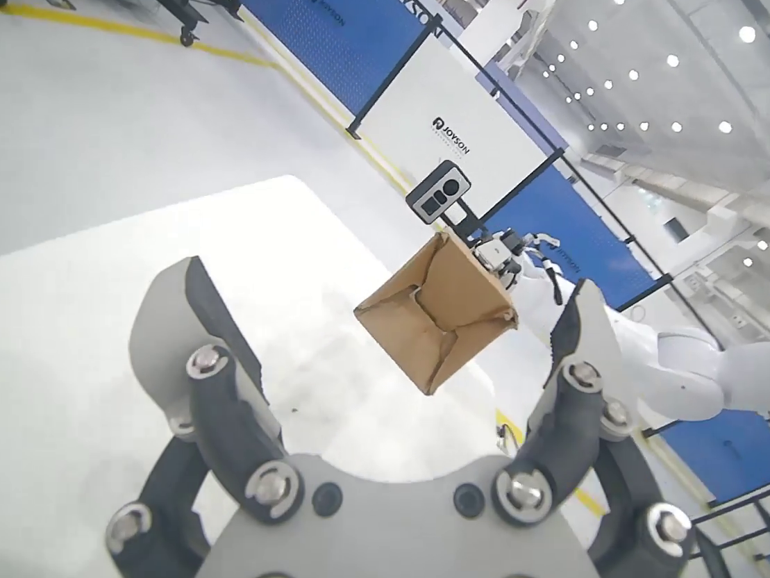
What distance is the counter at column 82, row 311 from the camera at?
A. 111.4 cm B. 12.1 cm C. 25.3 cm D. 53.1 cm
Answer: C
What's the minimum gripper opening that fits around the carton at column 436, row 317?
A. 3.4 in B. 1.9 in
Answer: A
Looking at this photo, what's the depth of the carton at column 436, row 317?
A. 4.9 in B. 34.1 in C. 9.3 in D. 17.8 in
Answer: C
